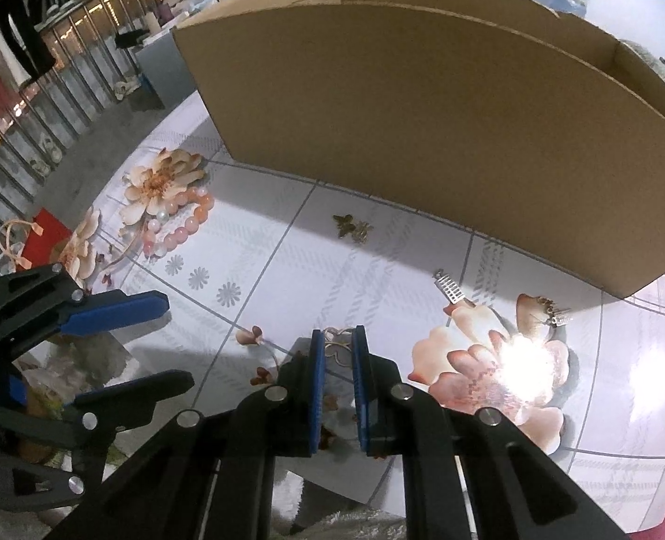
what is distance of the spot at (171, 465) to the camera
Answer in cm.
5.0 cm
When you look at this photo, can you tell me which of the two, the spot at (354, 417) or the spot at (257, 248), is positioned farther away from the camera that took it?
The spot at (257, 248)
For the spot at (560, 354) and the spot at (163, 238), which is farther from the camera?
The spot at (163, 238)
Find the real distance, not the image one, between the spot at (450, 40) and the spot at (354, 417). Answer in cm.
15.3 cm
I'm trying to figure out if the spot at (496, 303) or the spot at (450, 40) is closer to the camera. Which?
The spot at (450, 40)
